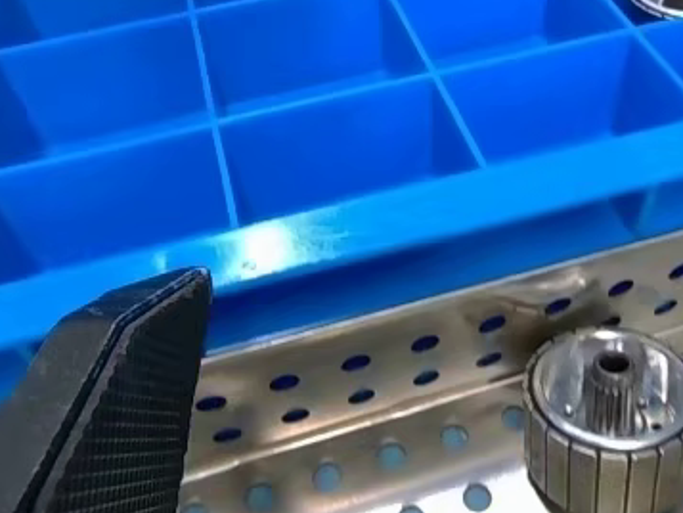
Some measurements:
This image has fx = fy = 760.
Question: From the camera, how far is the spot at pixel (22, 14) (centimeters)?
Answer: 24.0 centimeters

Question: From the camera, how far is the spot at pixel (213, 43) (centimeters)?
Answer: 21.9 centimeters

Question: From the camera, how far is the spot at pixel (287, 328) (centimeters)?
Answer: 14.2 centimeters

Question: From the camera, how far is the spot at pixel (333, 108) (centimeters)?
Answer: 18.4 centimeters

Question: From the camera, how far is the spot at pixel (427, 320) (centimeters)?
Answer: 14.8 centimeters

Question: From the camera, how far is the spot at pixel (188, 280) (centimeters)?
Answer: 9.9 centimeters

